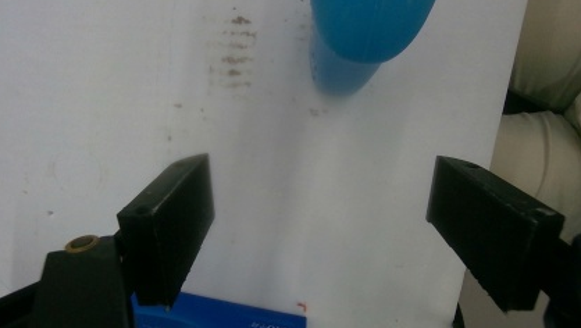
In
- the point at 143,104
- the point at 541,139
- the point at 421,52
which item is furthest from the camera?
the point at 541,139

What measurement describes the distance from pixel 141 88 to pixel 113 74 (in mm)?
29

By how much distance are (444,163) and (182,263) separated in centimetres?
8.2

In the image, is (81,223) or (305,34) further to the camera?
(81,223)

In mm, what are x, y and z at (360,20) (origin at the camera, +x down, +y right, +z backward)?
(-54, 26, -113)

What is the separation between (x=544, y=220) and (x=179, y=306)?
0.302m

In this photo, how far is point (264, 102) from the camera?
10.72 inches

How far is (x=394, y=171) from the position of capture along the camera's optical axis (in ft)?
0.895

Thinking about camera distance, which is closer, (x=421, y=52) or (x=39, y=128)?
(x=421, y=52)

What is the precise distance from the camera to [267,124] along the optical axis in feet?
0.901

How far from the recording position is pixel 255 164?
28.0 centimetres

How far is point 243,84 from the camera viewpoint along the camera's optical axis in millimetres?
272

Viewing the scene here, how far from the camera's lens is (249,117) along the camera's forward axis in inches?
10.83

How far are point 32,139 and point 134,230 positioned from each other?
12.33 inches

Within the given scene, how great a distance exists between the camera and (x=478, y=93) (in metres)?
0.260

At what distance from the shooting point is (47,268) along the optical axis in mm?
60

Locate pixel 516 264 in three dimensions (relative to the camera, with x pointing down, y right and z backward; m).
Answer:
(0.023, 0.051, -0.068)

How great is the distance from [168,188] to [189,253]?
21mm

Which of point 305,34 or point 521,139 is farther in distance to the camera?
point 521,139

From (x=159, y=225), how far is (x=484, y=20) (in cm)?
29.8

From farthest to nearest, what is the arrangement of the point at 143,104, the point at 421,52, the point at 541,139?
the point at 541,139 → the point at 143,104 → the point at 421,52

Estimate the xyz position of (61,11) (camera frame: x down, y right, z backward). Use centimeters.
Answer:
(-14.0, -21.0, -27.5)

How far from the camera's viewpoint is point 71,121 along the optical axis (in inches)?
11.32
